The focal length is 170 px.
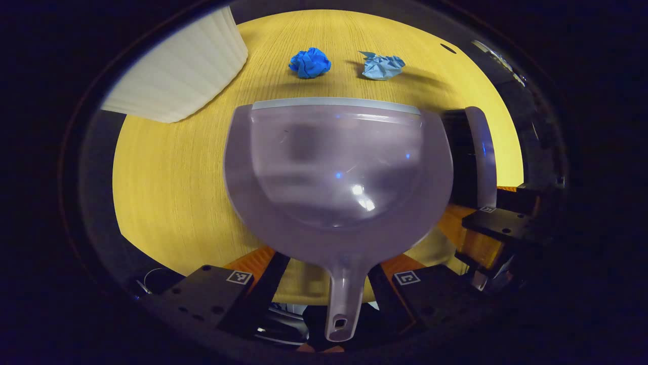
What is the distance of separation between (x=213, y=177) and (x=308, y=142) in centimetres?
12.9

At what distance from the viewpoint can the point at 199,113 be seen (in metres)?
0.164

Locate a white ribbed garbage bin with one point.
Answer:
(176, 76)

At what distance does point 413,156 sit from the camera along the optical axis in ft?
0.475

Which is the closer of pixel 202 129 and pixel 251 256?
pixel 251 256

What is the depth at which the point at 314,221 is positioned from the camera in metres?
0.148

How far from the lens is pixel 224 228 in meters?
0.171

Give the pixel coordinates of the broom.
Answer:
(478, 152)

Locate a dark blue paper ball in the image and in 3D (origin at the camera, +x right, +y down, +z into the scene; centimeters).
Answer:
(310,63), at (-1.5, -15.9, 13.5)

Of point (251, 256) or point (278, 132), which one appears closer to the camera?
point (251, 256)

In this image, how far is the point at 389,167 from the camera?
0.488ft

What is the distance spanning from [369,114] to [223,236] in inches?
9.26

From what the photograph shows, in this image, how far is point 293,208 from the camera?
149 millimetres

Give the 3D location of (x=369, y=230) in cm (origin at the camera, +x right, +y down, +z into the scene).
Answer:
(4.1, 4.5, 13.3)

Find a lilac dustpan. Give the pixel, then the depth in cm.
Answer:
(337, 173), 15.1 cm

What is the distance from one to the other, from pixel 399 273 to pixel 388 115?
0.512 feet

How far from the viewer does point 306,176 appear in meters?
0.151

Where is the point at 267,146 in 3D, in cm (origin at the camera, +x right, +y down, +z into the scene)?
(-5.6, -4.4, 15.0)

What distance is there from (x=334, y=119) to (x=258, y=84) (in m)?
0.129

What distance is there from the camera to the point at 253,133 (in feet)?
0.491

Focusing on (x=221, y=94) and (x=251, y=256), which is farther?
(x=221, y=94)
